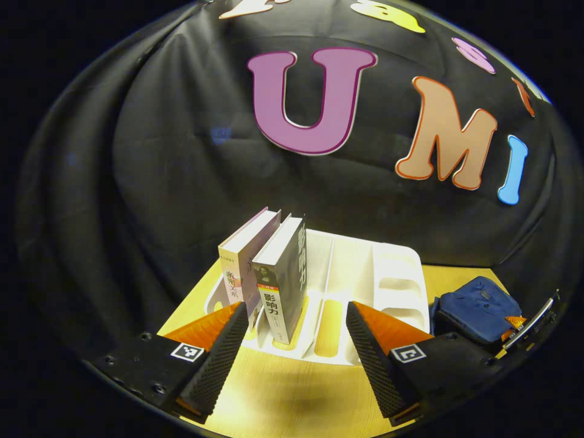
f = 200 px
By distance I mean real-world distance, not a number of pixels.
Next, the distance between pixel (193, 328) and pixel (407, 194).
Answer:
Approx. 50.4 cm
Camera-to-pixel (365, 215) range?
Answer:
Approx. 47.3 cm
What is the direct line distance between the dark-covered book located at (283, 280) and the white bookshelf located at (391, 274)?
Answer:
Approx. 18.6 cm
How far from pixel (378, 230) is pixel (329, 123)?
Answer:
Approx. 33.9 cm
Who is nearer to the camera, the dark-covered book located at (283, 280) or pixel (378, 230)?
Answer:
The dark-covered book located at (283, 280)
